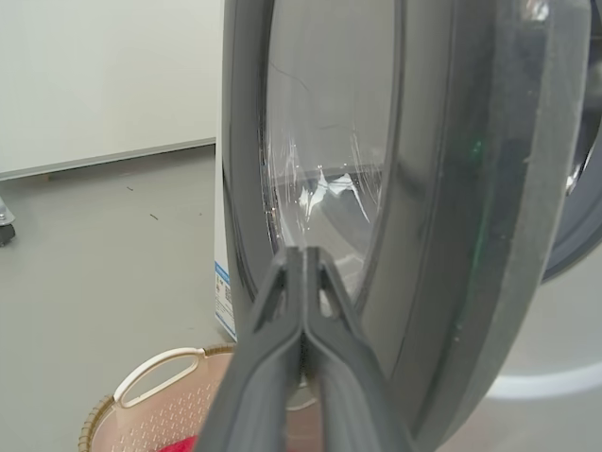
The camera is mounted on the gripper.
What's the depth to pixel (144, 198)? 122.4 centimetres
Is the distance from the camera to pixel (191, 175) smaller than the distance from the camera to pixel (91, 221)? Reply YES or NO. NO
Tell me the distance from the viewpoint to pixel (65, 274). 88.6 centimetres
Looking at this photo, what's the depth of pixel (0, 68)? 87.1 centimetres
pixel (99, 321) further than 100 centimetres from cam
Reply YES or NO. NO
